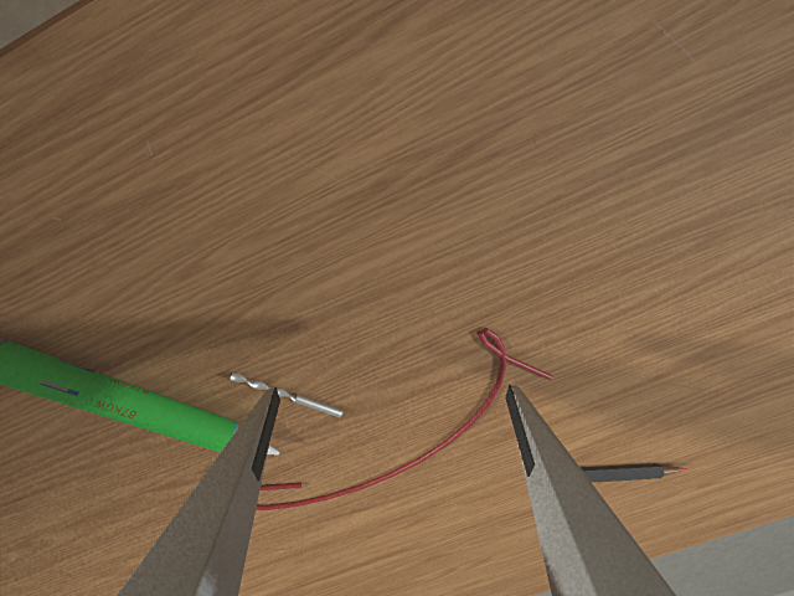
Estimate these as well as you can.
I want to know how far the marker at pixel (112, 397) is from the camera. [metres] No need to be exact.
~0.16 meters.
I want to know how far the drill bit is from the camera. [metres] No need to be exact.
~0.18 meters.
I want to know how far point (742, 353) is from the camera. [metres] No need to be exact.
~0.21 meters.
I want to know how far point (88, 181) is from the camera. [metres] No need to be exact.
~0.12 meters.
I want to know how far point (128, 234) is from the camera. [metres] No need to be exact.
~0.13 meters.
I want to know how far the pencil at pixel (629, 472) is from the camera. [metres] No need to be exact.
~0.26 meters.
